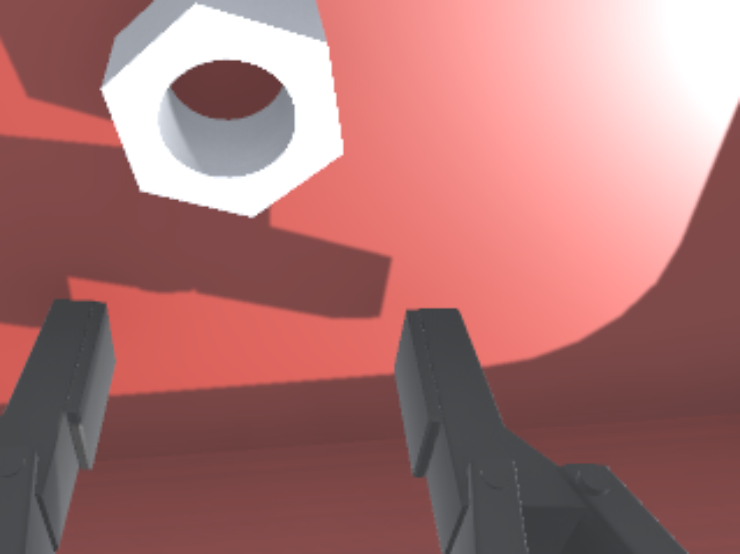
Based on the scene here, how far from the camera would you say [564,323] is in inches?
6.68

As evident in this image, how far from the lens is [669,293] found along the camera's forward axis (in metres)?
0.167

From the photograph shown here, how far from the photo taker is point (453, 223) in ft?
0.467

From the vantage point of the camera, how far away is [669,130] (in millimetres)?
135

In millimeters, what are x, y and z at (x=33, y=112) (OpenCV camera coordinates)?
(-57, -28, 108)

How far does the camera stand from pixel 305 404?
0.177 m

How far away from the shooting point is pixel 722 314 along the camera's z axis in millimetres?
176

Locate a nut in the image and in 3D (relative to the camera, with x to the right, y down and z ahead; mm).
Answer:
(214, 147), at (-26, -21, 110)

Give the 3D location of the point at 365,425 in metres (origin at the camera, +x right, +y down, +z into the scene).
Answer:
(-0.003, 0.038, 0.187)

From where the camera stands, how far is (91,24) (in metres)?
0.100

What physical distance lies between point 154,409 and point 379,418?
57 mm

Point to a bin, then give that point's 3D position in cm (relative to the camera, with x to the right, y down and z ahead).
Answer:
(546, 121), at (3.0, -2.8, 12.9)

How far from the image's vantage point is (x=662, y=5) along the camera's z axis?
0.116 meters
